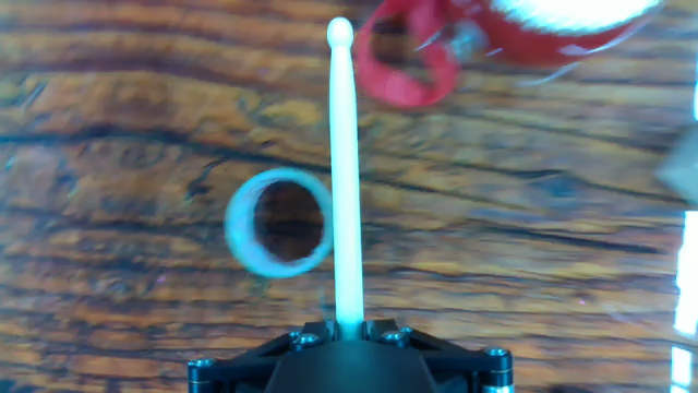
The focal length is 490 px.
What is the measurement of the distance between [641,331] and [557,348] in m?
0.061

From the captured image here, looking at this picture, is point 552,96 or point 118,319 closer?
point 552,96

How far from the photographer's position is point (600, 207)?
0.345 meters

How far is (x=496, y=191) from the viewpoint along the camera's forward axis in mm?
344

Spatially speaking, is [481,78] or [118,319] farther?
[118,319]

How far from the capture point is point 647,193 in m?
0.345

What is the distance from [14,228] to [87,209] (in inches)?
2.21

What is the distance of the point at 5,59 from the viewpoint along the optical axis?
35.6 centimetres

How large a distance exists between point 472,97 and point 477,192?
0.066 metres

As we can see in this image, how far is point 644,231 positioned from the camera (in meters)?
0.346

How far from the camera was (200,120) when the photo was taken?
0.359 m

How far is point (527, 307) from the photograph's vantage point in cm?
34.6

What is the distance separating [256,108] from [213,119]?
33 mm

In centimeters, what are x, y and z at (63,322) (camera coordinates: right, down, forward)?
(-21.4, 8.8, 36.5)

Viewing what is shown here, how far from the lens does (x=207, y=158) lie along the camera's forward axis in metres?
0.360

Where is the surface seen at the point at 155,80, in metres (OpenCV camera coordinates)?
(-0.143, -0.089, 0.358)

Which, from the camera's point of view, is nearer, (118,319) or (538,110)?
(538,110)

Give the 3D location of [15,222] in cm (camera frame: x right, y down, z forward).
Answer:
(-24.7, 1.4, 36.2)

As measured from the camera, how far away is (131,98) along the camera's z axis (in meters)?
0.359

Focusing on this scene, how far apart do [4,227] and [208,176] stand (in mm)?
155

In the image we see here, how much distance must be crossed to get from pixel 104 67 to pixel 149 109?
1.75 inches
